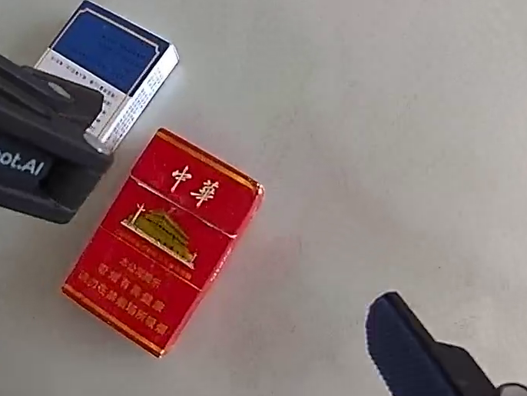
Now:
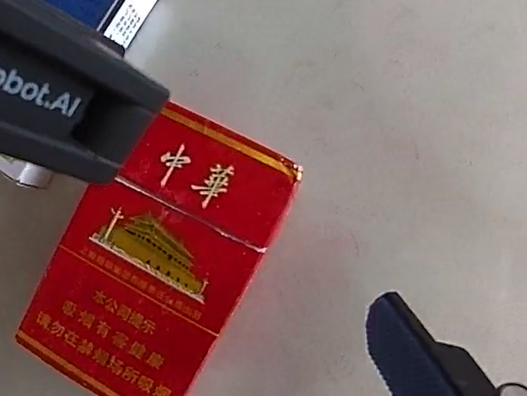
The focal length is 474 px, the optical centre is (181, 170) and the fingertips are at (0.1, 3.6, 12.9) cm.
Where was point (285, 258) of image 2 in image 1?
[249, 246]
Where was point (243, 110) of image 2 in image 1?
[231, 145]
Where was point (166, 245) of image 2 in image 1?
[171, 230]
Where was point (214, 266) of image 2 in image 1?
[202, 245]
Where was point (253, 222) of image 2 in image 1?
[228, 219]
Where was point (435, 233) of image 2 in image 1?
[359, 241]
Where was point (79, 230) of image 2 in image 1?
[114, 217]
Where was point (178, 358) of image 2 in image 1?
[174, 305]
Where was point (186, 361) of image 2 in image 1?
[179, 307]
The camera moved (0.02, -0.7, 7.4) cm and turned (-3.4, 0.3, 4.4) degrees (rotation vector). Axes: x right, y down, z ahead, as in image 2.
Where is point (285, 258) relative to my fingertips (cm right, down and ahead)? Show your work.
Match in image 1: (249, 246)
Lens distortion: small
With the camera's turn undone = (249, 246) rotated by (3.4, -0.3, -4.4) degrees = (250, 212)
Disparity in y = 212 − 258 = -46 px
Pixels from centre = 212 − 170 = 42 px
Depth = (focal length × move down − pixels from centre × move ahead) / disparity = (474 × (-0.7) − 42 × 7.4) / (-46) = (-331.8 − 310.8) / (-46) = -642.6 / (-46) = 14.0 cm
Right of the camera = (x − centre x) × depth / focal length = (285 − 181) × 14.0 / 474 = 3.1 cm
Down from the camera = (y − centre y) × depth / focal length = (258 − 170) × 14.0 / 474 = 2.6 cm
From the fingertips = (right, down, depth) − fingertips = (3.1, 2.6, 14.0) − (0.1, 3.6, 12.9) = (3.0, -1.0, 1.1) cm
Is that point where the fingertips would close? maybe
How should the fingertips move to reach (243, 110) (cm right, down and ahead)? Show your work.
Match in image 1: (231, 145)
Lens distortion: too large to triangulate
Depth ≈ 15.8 cm
Right of the camera = (x − centre x) × depth / focal length = (243 − 181) × 15.8 / 474 = 2.1 cm
Down from the camera = (y − centre y) × depth / focal length = (110 − 170) × 15.8 / 474 = -2.0 cm
From the fingertips = (right, down, depth) − fingertips = (2.1, -2.0, 15.8) − (0.1, 3.6, 12.9) = (2.0, -5.6, 2.9) cm
Is that point where the fingertips would close? no
